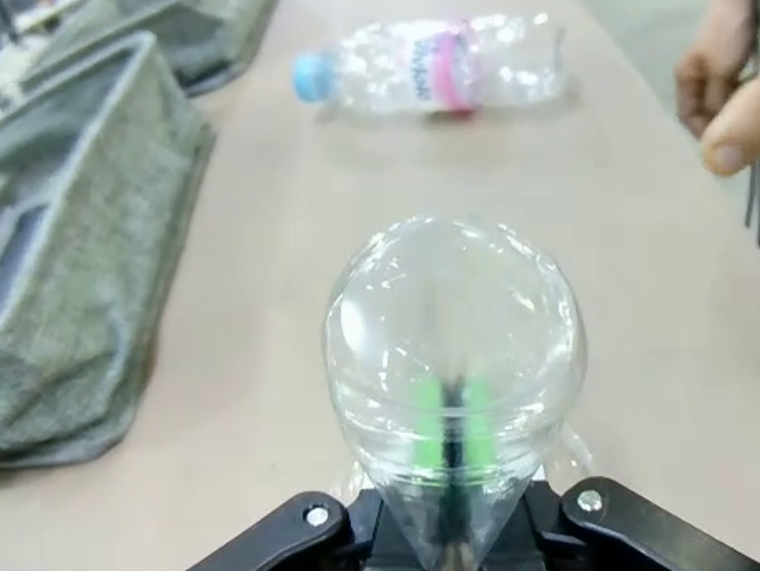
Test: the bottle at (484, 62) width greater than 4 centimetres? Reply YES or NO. YES
